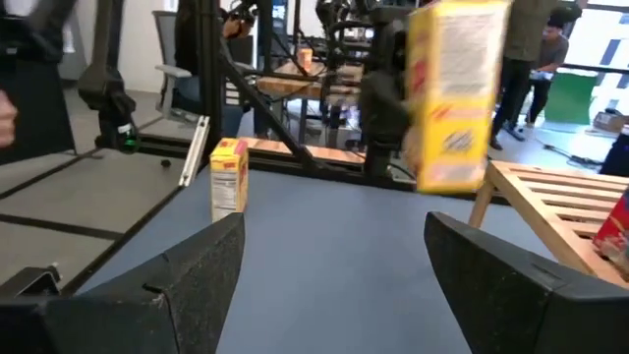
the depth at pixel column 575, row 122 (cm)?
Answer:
427.6 centimetres or so.
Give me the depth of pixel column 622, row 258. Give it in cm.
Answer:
Depth: 22.0 centimetres.
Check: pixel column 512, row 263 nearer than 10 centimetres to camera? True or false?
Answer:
True
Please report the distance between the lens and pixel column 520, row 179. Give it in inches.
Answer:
I'd say 14.2 inches.
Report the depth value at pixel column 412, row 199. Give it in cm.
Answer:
Depth: 65.1 centimetres.
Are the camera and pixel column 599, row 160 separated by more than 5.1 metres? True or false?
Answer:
False
